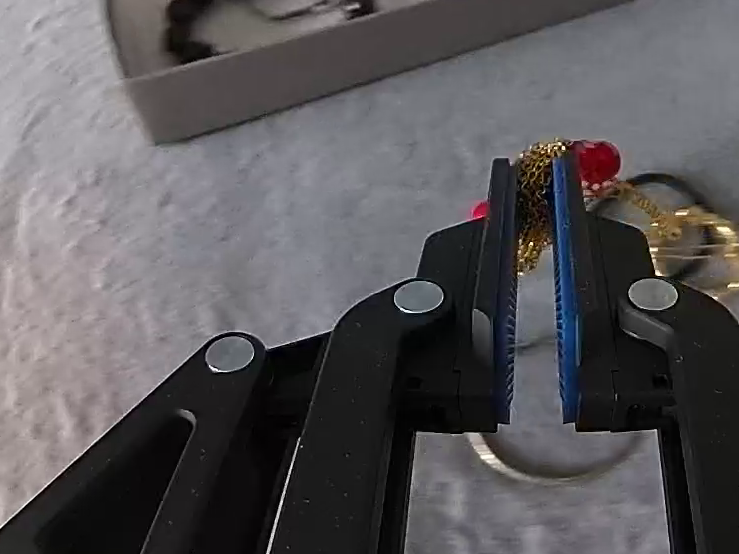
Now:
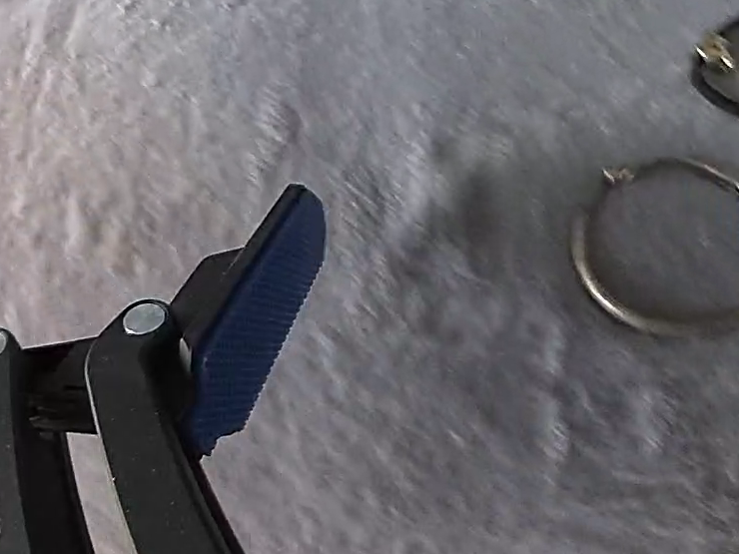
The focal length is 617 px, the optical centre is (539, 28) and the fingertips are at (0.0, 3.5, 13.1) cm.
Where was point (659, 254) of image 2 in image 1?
[538, 421]
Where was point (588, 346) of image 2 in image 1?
[485, 497]
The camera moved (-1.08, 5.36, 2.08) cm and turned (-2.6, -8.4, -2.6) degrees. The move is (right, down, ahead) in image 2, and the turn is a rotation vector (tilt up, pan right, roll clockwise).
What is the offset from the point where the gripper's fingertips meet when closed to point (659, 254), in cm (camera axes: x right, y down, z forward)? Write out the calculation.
Match in image 1: (538, 421)
Lens distortion: too large to triangulate
Depth ≈ 13.3 cm
Right of the camera ≈ 2.8 cm
Down from the camera ≈ 5.2 cm
Offset = (right, down, depth) − fingertips = (2.8, 5.2, 13.3) − (0.0, 3.5, 13.1) = (2.8, 1.7, 0.2) cm
Between the fingers? maybe
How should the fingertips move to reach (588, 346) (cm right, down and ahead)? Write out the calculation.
Match in image 1: (485, 497)
Lens distortion: too large to triangulate
Depth ≈ 11.6 cm
Right of the camera ≈ 1.0 cm
Down from the camera ≈ 6.6 cm
Offset = (right, down, depth) − fingertips = (1.0, 6.6, 11.6) − (0.0, 3.5, 13.1) = (1.0, 3.1, -1.5) cm
Between the fingers? no
